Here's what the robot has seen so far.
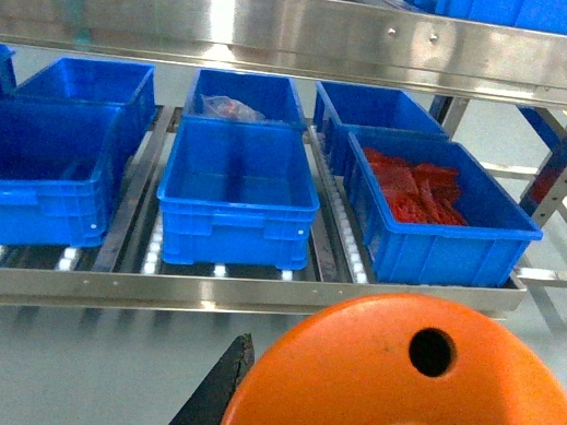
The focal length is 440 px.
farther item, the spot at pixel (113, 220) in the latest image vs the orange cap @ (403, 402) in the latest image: spot at pixel (113, 220) in the latest image
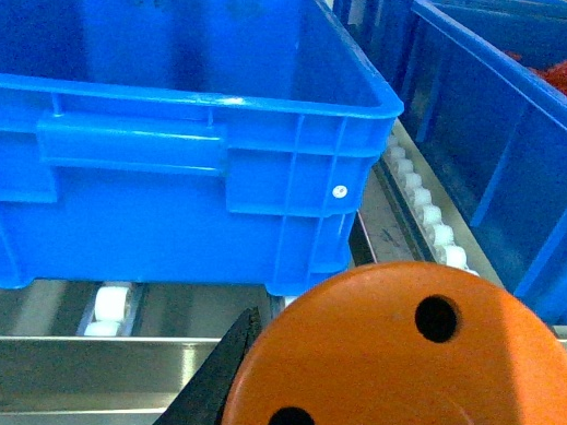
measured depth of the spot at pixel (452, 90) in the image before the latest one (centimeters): 63.0
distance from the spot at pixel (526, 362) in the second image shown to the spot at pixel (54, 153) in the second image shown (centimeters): 24.7
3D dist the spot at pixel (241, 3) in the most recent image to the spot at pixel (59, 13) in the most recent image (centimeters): 22.3
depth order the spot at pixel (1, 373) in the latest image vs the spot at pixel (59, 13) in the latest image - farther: spot at pixel (59, 13) in the latest image
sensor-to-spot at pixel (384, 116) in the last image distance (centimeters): 25.5
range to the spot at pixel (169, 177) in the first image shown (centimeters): 93.1
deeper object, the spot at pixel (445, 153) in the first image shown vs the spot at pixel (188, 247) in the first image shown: spot at pixel (445, 153) in the first image shown
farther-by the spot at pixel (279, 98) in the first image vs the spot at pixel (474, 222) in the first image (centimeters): 50.6
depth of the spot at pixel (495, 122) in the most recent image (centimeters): 42.6
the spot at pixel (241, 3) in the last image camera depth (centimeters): 59.6
